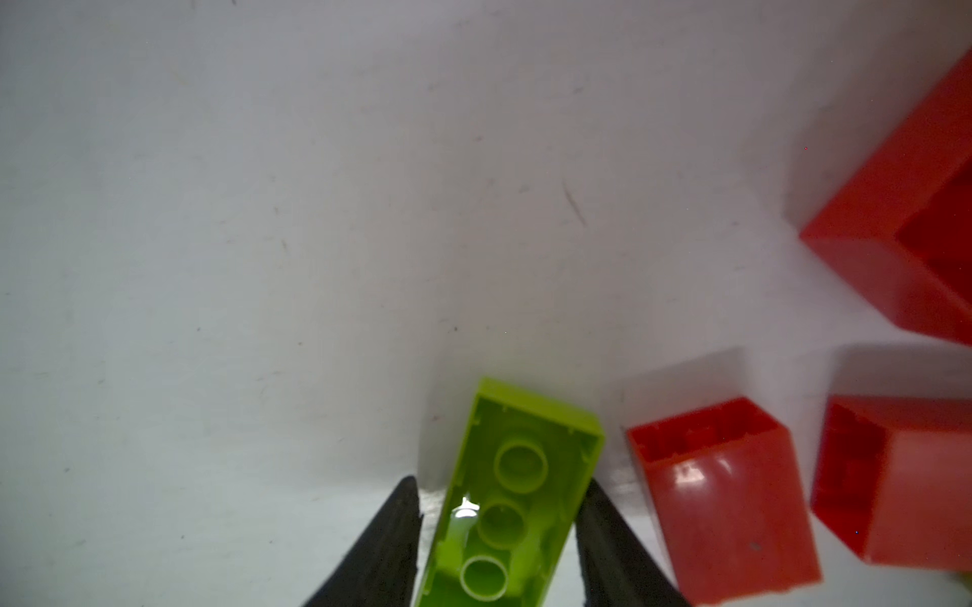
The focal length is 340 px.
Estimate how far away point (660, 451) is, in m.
0.09
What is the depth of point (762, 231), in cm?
7.9
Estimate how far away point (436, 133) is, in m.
0.08
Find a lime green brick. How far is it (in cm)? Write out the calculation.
Position in the image: (534, 441)
Edge pixels: (448, 490), (568, 530)
Apparent size = √((568 - 448)² + (530 - 490)²) = 126 px
True size ≈ 3.0 cm
Distance = focal length × true size / apparent size = 340 × 3.0 / 126 = 8.1 cm
